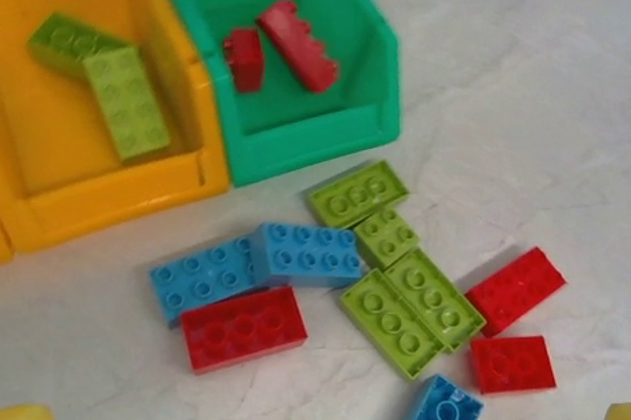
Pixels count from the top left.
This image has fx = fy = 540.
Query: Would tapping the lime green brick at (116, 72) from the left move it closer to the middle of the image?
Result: yes
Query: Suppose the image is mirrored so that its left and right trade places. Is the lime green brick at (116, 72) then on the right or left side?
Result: right
